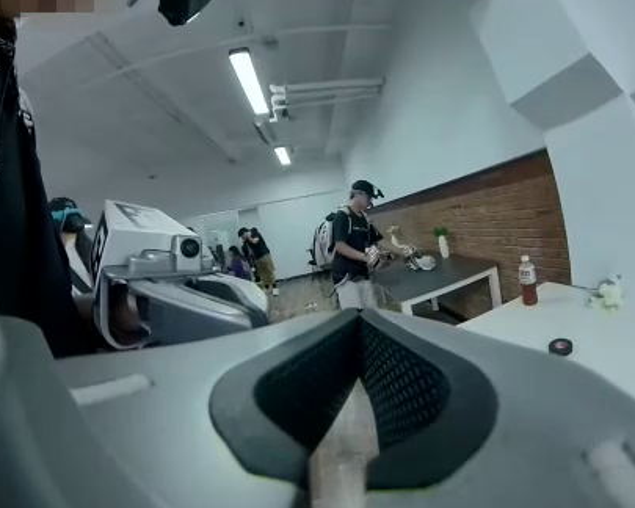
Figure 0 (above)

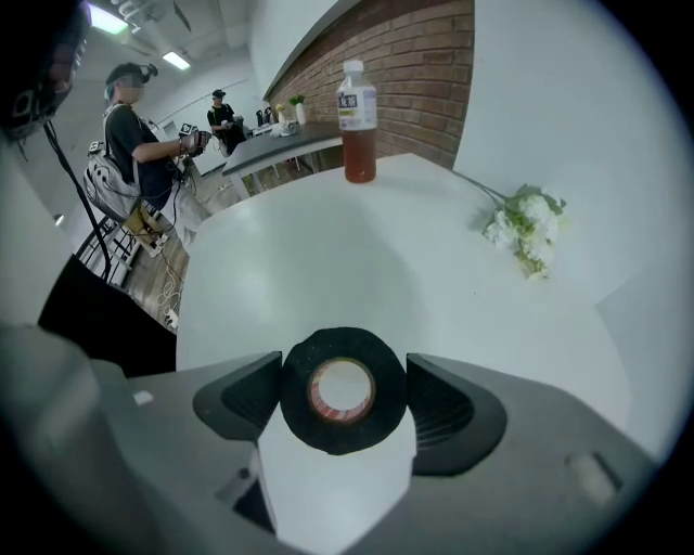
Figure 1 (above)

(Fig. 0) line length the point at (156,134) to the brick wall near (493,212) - 4.42 meters
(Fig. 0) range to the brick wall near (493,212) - 1.19 meters
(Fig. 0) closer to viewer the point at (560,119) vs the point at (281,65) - the point at (560,119)
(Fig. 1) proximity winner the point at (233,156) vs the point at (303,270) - the point at (303,270)
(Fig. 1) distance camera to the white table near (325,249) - 0.24 meters
